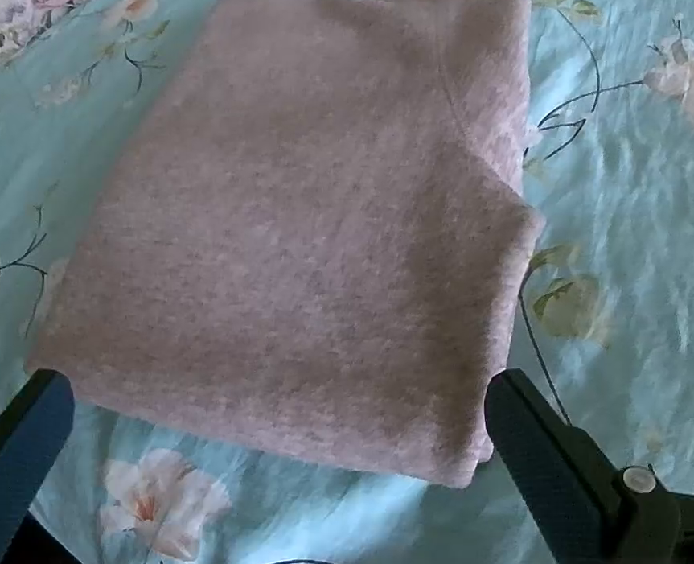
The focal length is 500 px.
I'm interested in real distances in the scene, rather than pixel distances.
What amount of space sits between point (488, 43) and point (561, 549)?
23.0cm

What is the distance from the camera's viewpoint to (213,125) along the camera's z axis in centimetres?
24.8

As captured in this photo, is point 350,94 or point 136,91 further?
point 136,91

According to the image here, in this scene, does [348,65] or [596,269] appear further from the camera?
[348,65]

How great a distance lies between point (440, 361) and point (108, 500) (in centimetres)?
16.1

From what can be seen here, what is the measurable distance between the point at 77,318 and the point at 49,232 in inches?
4.37

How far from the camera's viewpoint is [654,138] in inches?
9.98

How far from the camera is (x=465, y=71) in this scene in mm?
225

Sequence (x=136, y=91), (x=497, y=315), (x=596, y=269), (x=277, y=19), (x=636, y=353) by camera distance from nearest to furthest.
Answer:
(x=497, y=315), (x=636, y=353), (x=596, y=269), (x=277, y=19), (x=136, y=91)

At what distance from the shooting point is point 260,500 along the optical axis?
188 mm

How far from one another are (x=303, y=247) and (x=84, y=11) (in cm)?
51.0

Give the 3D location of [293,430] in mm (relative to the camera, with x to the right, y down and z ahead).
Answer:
(-18, 53, 172)

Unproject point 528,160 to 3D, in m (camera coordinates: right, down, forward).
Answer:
(0.105, -0.066, 0.264)

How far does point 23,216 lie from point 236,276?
21.1 cm

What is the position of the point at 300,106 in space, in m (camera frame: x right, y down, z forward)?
(-0.023, -0.090, 0.244)

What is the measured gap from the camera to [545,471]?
8.9 cm

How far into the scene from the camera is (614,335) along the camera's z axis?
196 millimetres

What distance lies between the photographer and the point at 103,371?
19.6 centimetres

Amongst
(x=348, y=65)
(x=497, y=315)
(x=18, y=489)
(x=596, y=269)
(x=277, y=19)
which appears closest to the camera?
(x=18, y=489)

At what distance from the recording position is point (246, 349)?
19.3 cm

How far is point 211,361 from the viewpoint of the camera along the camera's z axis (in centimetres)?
19.1

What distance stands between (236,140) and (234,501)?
171 millimetres

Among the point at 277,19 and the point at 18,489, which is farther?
the point at 277,19
